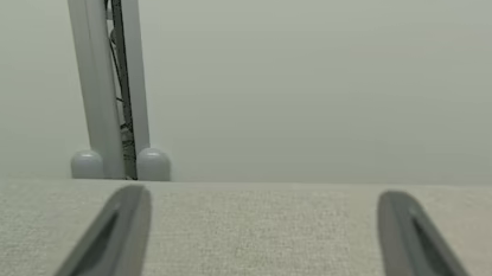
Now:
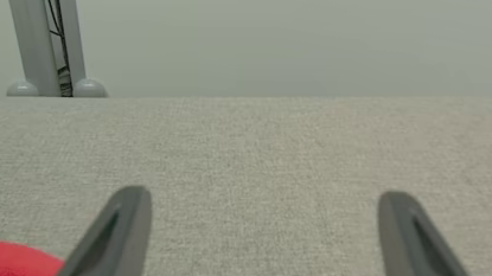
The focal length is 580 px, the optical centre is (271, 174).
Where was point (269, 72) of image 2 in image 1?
[338, 143]
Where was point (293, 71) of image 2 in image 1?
[363, 142]
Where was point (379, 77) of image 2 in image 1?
[455, 149]
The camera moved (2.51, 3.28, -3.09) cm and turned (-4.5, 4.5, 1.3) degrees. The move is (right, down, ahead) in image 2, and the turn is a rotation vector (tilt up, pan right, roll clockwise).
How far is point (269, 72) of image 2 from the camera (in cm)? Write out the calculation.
Match in image 1: (338, 143)
Lens distortion: small
Without the rotation = (338, 143) rotated by (4.5, -4.5, -1.3) degrees = (291, 96)
Shift in y = 96 − 72 = 24 px
Pixels from centre = 96 − 174 = -78 px
Depth = (focal length × move down − pixels from centre × move ahead) / shift = (580 × 3.28 − (-78) × (-3.09)) / 24 = (1902.4 − 241.02) / 24 = 1661.38 / 24 = 69.2 cm
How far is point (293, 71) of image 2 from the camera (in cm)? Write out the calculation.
Match in image 1: (363, 142)
Lens distortion: small
Without the rotation = (363, 142) rotated by (4.5, -4.5, -1.3) degrees = (316, 95)
Shift in y = 95 − 71 = 24 px
Pixels from centre = 95 − 174 = -79 px
Depth = (focal length × move down − pixels from centre × move ahead) / shift = (580 × 3.28 − (-79) × (-3.09)) / 24 = (1902.4 − 244.11) / 24 = 1658.29 / 24 = 69.1 cm
